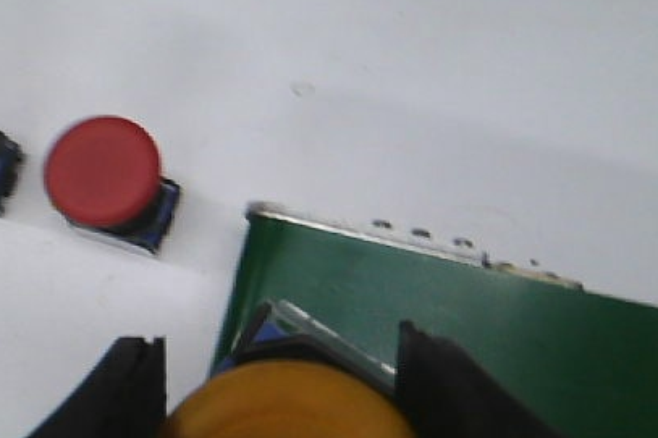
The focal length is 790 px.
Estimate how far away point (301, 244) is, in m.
0.259
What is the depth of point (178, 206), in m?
0.331
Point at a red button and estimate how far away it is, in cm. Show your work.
Pixel: (102, 175)
Edge pixels: (46, 172), (159, 172)
Size in pixels = 159 − 46 = 113 px
Real size ≈ 3.6 cm
Distance from the camera = focal length × real size / size in pixels = 790 × 3.6 / 113 = 25.2 cm
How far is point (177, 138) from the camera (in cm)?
33.8
